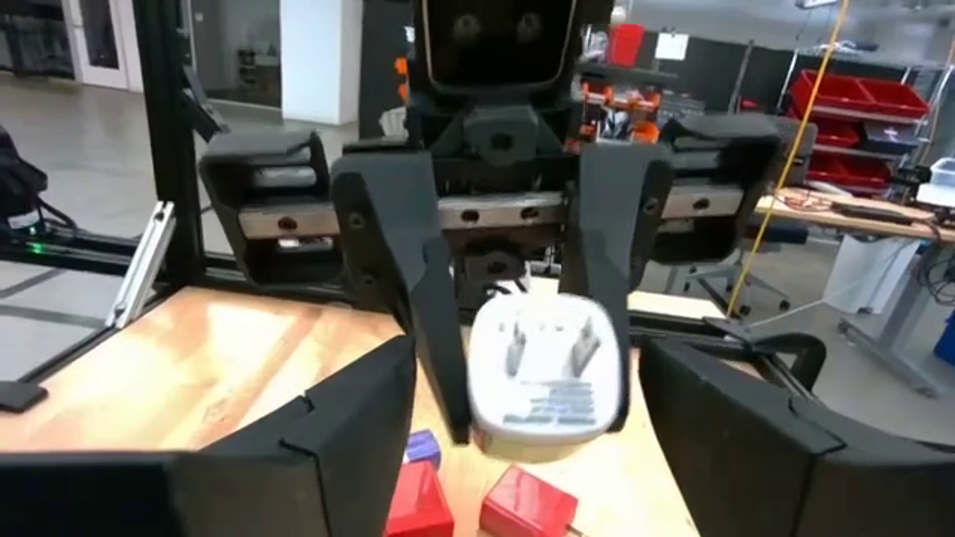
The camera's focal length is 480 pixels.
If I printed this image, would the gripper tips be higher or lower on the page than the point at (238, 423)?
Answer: higher
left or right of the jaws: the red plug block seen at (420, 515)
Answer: left
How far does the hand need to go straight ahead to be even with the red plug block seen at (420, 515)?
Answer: 13.7cm
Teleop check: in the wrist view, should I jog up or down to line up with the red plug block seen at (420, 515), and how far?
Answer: 19.9cm down
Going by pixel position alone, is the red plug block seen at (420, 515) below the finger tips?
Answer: yes
